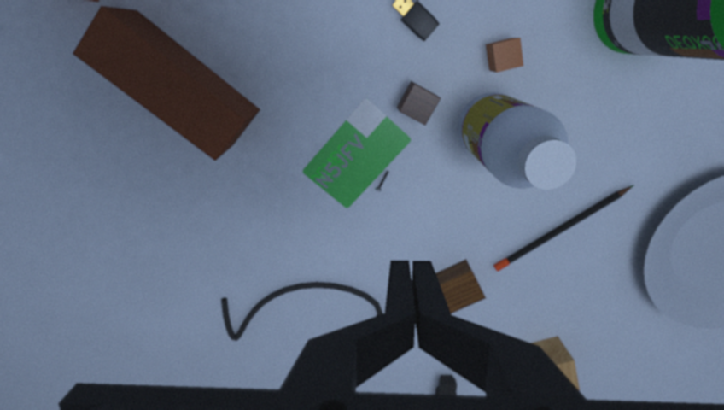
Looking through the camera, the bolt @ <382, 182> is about forty centimetres away.
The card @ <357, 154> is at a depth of thirty-nine centimetres.
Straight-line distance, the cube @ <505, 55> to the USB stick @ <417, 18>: seven centimetres.
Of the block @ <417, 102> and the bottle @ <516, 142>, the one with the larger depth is the block.
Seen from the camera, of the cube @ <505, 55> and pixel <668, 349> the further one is pixel <668, 349>.
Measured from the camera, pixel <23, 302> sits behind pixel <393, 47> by eight centimetres.
